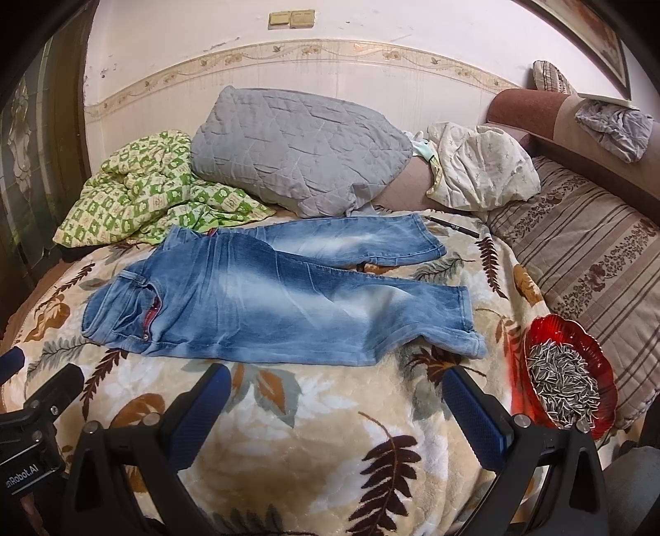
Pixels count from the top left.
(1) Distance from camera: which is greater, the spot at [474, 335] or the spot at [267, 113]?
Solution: spot at [267, 113]
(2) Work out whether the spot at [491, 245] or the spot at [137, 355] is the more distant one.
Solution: spot at [491, 245]
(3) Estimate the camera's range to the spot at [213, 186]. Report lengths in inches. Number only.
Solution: 22.9
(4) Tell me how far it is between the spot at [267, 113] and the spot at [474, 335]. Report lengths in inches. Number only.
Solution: 27.9
